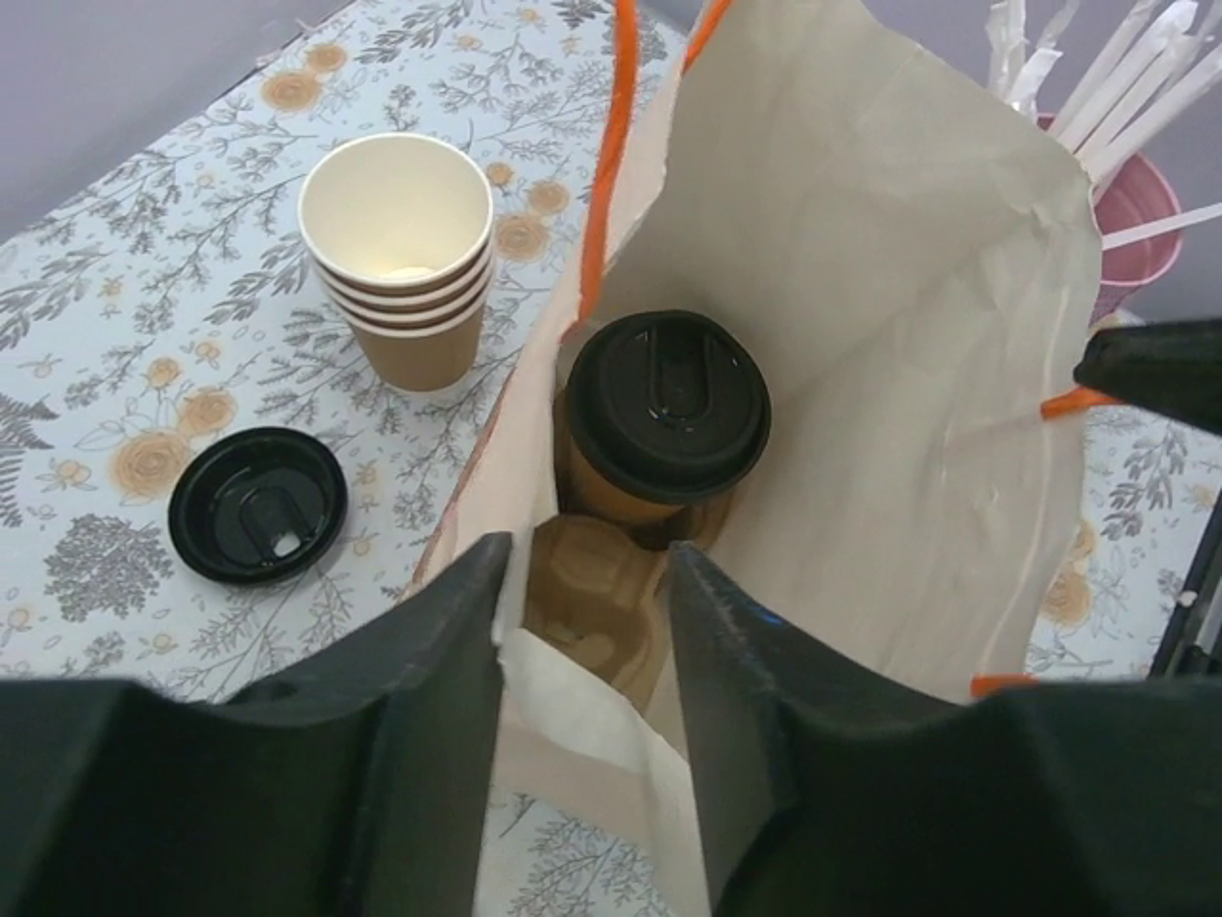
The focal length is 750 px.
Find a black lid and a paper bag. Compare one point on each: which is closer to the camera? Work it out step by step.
Black lid: at (669, 396), depth ≈ 28.4 cm
Paper bag: at (825, 191), depth ≈ 25.0 cm
Depths: 25.0 < 28.4
Closer to the camera: paper bag
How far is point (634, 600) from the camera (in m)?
0.359
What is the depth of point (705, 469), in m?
0.276
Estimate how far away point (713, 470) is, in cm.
27.9
